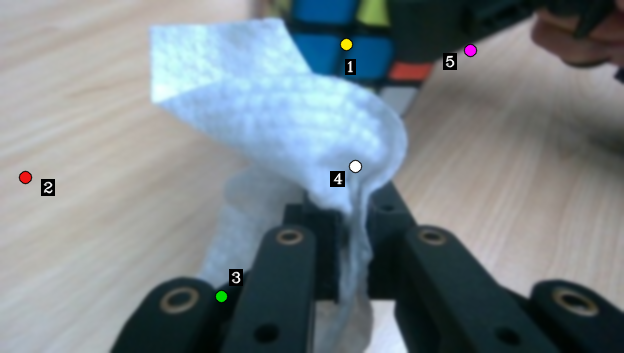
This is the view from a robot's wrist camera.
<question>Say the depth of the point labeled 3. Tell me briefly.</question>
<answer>Close to 0.063 m.</answer>
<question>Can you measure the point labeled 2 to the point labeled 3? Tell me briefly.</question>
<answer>roughly 0.130 m</answer>
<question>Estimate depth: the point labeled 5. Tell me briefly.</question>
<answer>Close to 0.244 m.</answer>
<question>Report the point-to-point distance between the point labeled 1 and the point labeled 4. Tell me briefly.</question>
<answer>roughly 0.039 m</answer>
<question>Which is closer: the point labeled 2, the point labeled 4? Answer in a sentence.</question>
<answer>I'd say the point labeled 4.</answer>
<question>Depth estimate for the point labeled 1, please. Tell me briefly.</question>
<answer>Roughly 0.096 m.</answer>
